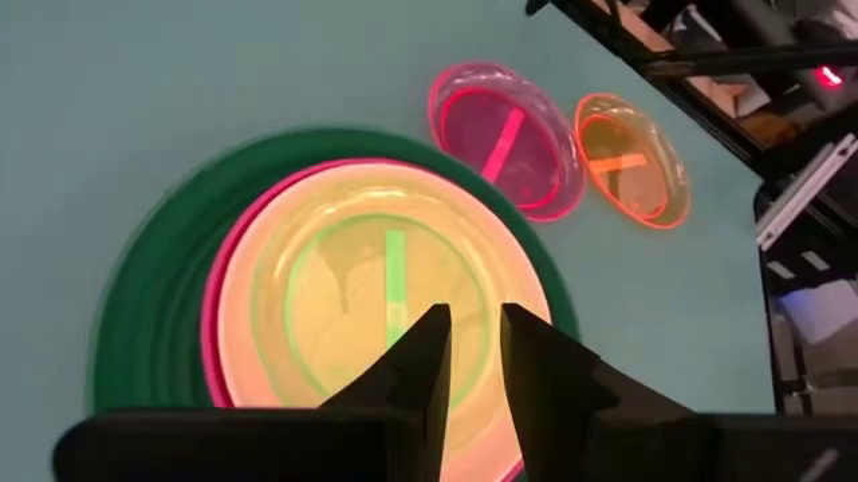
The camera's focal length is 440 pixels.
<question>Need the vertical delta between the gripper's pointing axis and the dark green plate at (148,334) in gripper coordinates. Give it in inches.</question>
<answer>According to the wrist camera, the dark green plate at (148,334) sits relative to the claw's center line at 1.5 inches down.</answer>
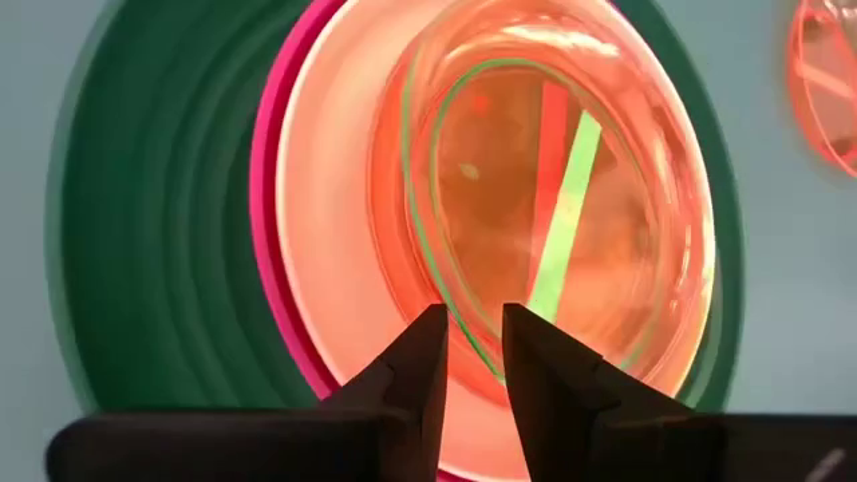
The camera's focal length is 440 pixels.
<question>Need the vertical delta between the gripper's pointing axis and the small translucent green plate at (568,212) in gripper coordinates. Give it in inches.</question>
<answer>According to the wrist camera, the small translucent green plate at (568,212) sits relative to the claw's center line at 0.3 inches up.</answer>
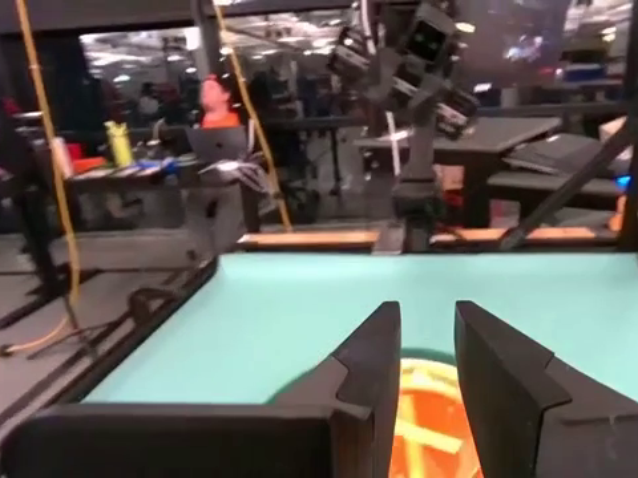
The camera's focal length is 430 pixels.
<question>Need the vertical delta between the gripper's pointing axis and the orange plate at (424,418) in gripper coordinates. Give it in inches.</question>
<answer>According to the wrist camera, the orange plate at (424,418) sits relative to the claw's center line at 8.7 inches down.</answer>
